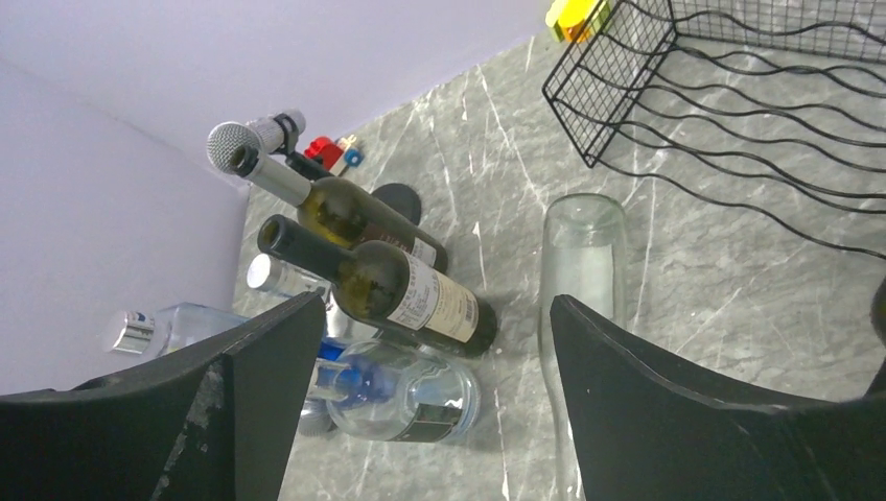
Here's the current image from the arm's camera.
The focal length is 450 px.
would the silver cap at x=127, y=334 be more than 2 cm across
[1] No
[2] Yes
Answer: [2]
What depth does the camera see the bottle at x=392, y=292 at?
[1] 37.8 cm
[2] 18.1 cm
[3] 79.2 cm
Answer: [1]
